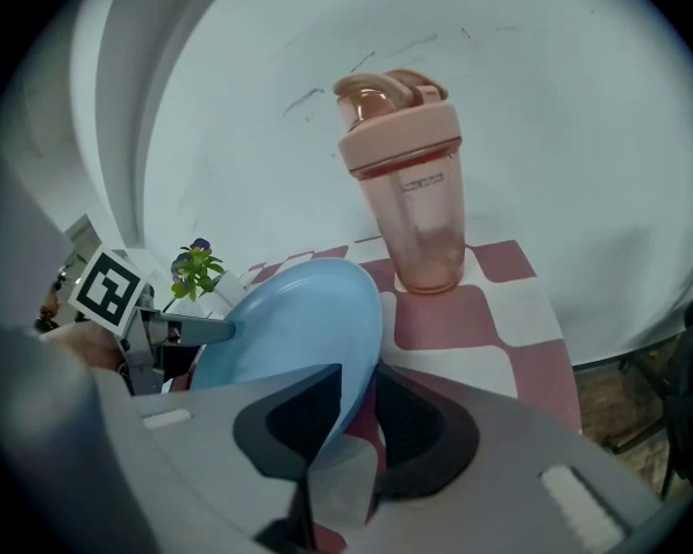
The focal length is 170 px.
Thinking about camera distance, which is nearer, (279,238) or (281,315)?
(281,315)

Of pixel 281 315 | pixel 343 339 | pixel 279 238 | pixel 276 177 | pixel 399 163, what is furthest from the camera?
pixel 279 238

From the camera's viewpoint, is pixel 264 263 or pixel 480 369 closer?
pixel 480 369

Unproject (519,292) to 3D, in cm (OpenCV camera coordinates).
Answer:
(14.8, 1.4, 11.1)

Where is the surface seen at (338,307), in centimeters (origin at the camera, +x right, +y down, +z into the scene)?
(-0.8, 3.1, 17.2)

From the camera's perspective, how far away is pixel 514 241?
0.148 m

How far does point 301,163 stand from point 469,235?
27.8 centimetres

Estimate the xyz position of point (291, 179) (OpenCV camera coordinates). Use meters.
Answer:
(-0.101, -0.174, 0.288)

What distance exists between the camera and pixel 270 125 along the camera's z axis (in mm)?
227

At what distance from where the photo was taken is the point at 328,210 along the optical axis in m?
0.304

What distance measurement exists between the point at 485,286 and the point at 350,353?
0.134m

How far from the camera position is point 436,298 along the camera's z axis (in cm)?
14.9

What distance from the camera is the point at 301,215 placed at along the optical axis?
0.333m

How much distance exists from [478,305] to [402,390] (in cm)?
10.5

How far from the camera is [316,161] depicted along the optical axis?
25.0cm

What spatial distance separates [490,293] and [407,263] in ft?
0.262

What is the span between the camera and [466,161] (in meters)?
0.172

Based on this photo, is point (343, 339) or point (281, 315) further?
point (281, 315)

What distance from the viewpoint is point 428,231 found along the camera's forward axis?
11.6cm

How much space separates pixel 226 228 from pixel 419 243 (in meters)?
0.540

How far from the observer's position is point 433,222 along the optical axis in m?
0.110

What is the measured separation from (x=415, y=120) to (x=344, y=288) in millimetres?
155

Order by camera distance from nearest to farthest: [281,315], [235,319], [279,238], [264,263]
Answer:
1. [281,315]
2. [235,319]
3. [279,238]
4. [264,263]
